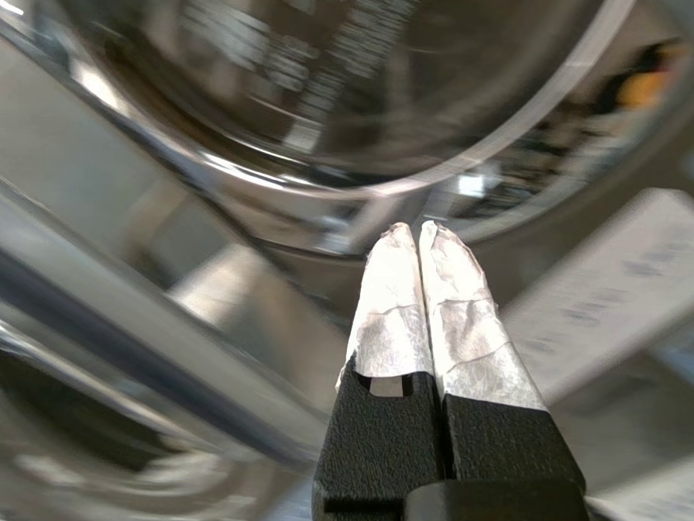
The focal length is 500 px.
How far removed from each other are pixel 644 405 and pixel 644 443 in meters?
0.051

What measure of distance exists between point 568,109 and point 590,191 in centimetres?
6.2

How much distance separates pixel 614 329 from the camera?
40.5 cm

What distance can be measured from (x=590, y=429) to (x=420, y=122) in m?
0.328

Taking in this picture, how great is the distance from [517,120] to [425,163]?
76 mm

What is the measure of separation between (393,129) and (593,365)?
0.868 feet

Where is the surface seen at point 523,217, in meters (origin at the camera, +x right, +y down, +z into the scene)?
(0.137, -0.033, 0.387)

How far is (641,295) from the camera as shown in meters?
0.384

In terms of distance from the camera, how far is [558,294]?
40.7 cm

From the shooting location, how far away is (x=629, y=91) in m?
0.323

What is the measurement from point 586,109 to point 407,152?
0.434ft

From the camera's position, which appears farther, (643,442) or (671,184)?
(643,442)

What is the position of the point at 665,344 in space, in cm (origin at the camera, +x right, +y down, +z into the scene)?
(26.0, 6.8, 39.8)

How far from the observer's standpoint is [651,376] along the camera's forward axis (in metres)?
0.417

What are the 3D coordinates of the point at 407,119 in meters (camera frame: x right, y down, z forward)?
(0.046, -0.108, 0.387)

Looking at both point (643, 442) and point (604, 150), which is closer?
point (604, 150)

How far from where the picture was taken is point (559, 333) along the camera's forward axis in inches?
16.64

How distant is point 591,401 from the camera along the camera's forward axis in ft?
1.476

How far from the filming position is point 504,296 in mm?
424

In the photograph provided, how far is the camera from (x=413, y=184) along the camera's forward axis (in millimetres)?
400

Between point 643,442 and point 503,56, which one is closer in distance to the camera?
point 503,56
